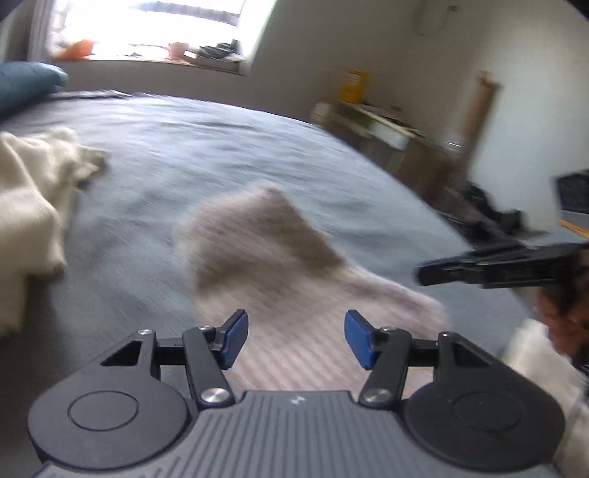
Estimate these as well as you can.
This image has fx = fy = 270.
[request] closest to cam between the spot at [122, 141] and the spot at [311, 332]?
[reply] The spot at [311, 332].
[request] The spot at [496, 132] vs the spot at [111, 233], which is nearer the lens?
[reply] The spot at [111, 233].
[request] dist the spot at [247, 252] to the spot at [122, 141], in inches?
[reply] 17.2 inches.
